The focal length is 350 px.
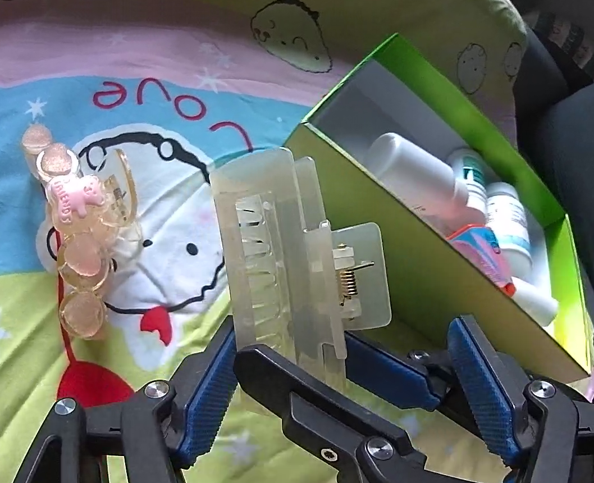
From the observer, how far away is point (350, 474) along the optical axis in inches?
2.74

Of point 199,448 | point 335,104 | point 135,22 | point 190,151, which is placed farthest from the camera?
point 335,104

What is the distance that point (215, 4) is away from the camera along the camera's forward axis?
0.26 m

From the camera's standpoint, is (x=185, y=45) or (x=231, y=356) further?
(x=185, y=45)

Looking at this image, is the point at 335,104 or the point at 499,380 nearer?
the point at 499,380

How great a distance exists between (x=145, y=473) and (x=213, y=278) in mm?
117

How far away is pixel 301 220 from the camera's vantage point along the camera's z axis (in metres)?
0.10

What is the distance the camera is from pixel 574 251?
25.9 centimetres

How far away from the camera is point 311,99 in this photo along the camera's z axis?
27.5cm

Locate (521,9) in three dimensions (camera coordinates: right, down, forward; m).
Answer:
(0.693, -0.759, 0.754)

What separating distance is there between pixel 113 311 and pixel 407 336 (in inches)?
6.72

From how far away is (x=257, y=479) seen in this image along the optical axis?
12.9 cm

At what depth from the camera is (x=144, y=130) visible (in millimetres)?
176

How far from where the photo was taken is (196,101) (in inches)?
8.22

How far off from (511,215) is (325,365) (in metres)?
0.25

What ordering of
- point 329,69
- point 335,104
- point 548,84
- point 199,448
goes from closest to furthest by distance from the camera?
1. point 199,448
2. point 335,104
3. point 329,69
4. point 548,84

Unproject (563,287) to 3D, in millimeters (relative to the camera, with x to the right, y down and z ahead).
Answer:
(247, 46, 252)

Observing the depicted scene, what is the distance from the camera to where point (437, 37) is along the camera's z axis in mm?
382

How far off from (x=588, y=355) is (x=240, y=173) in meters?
0.28

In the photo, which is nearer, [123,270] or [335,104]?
[123,270]

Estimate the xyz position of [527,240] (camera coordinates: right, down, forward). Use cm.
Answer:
(19.5, 0.0, 24.9)

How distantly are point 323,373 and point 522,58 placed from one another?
28.94 inches

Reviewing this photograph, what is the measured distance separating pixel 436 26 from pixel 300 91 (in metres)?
0.26
